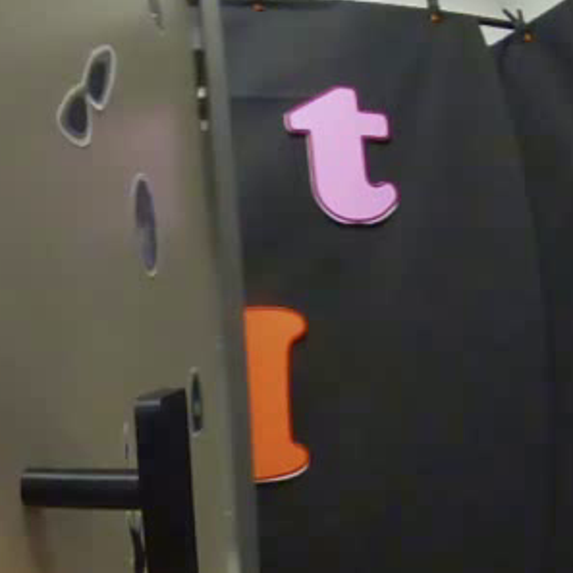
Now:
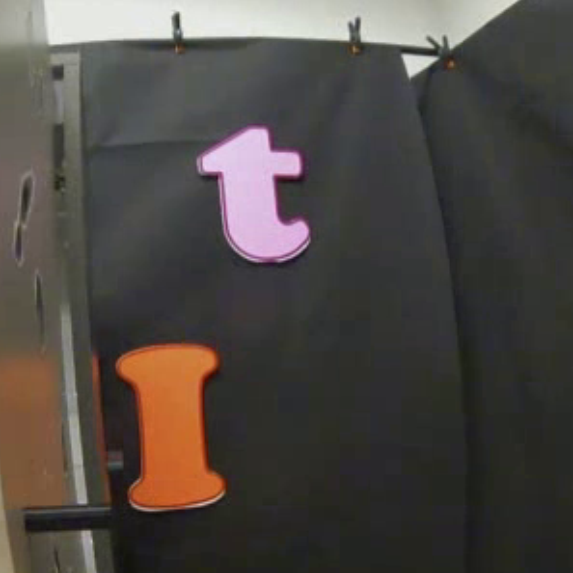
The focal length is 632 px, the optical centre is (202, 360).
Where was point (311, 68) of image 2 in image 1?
[392, 33]
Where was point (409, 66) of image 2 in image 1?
[487, 37]
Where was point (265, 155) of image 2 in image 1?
[352, 115]
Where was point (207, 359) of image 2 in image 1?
[294, 323]
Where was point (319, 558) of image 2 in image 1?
[402, 535]
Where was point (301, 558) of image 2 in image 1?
[385, 535]
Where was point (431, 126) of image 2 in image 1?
[513, 96]
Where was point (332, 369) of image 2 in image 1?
[422, 338]
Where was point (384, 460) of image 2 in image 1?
[471, 433]
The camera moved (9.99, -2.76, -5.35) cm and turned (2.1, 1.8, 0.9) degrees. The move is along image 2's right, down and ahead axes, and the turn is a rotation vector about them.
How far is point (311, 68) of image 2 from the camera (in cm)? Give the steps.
Same point in image 1: (392, 33)
Lens distortion: too large to triangulate
Depth ≈ 104.1 cm
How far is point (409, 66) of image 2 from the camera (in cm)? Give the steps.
Same point in image 1: (487, 37)
Lens distortion: too large to triangulate
Depth ≈ 108.0 cm
